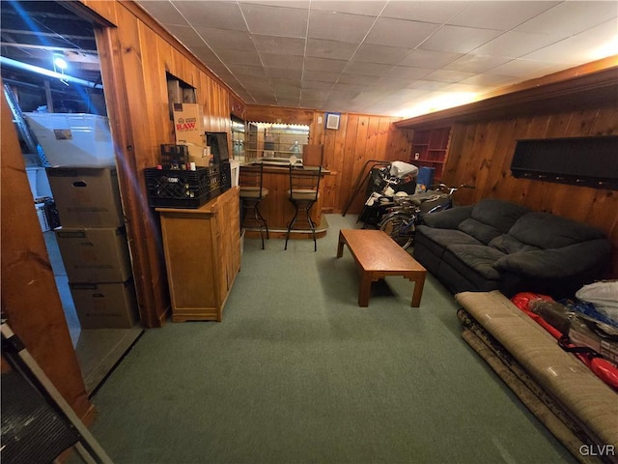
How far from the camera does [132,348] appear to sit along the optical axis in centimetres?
169

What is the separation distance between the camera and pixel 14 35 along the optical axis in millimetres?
2037

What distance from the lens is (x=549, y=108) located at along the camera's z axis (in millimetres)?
2572

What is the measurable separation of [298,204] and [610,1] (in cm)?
299

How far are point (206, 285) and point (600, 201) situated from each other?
3545 millimetres

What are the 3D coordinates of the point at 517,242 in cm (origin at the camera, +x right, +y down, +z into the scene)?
(217, 11, 253)

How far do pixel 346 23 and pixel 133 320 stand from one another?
2690 mm

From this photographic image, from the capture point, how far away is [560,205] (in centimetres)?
256

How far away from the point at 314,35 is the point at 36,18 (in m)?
1.86

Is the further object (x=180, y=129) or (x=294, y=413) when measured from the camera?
(x=180, y=129)

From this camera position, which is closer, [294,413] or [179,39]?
[294,413]

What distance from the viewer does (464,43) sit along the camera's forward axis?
6.21 ft

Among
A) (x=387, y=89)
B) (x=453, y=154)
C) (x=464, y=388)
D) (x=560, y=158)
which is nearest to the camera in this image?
(x=464, y=388)

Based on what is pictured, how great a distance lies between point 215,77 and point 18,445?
3.61 metres

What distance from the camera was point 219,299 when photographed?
1944 mm

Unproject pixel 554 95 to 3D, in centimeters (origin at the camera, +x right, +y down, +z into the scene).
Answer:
(214, -119, 212)

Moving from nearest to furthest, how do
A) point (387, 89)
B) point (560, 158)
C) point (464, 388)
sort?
point (464, 388) < point (560, 158) < point (387, 89)

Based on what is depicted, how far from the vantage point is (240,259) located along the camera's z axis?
9.24ft

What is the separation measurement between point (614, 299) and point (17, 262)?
3301 millimetres

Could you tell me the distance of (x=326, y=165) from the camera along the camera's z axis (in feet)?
18.4

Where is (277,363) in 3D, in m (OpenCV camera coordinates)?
(-0.21, 0.88, 1.63)

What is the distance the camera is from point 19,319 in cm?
92

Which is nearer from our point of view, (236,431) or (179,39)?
(236,431)
